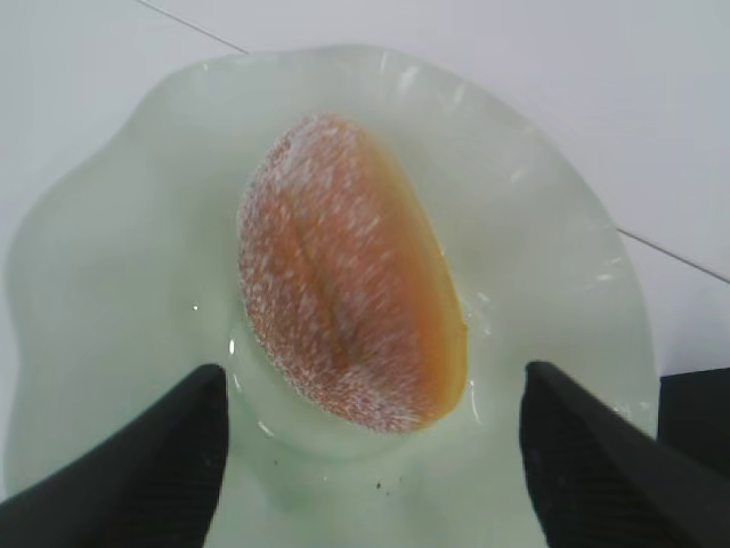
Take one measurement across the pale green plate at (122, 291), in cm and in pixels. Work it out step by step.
True span: about 24.3 cm
Opposite edges: (9, 297), (640, 297)
Span in pixels = 640 - 9 = 631 px
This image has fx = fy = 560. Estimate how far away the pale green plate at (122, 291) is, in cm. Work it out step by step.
Distance = focal length * true span / span in pixels = 560 * 24.3 / 631 = 21.6 cm
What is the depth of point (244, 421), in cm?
21.7
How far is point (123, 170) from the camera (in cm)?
18.3
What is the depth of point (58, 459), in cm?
19.4
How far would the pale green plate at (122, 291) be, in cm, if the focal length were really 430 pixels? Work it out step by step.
Distance = focal length * true span / span in pixels = 430 * 24.3 / 631 = 16.6 cm
